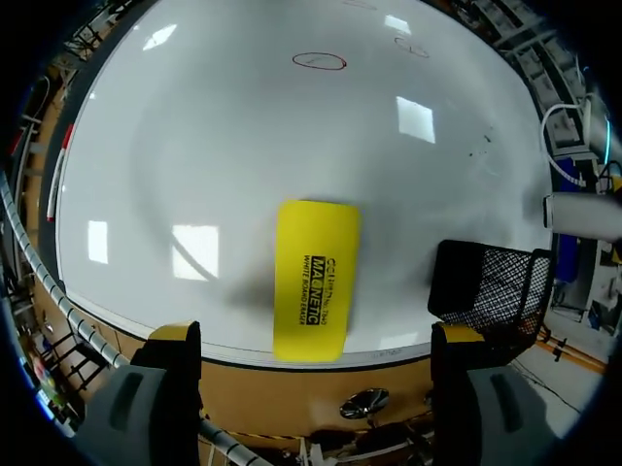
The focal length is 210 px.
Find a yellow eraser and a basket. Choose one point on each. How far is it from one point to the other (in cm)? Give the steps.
Yellow eraser: at (316, 232), depth ≈ 12.1 cm
Basket: at (489, 288), depth ≈ 14.1 cm
Offset in the image plane ≈ 17.5 cm
Depth offset = 14.1 − 12.1 = 2.0 cm
Distance = √(offset in the image plane² + depth offset²) = √(17.5² + 2.0²) = 17.6 cm
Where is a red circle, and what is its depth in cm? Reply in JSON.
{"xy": [342, 67], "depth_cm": 13.7}
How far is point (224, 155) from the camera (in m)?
0.13
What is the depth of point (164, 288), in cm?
13.2
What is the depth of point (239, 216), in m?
0.14
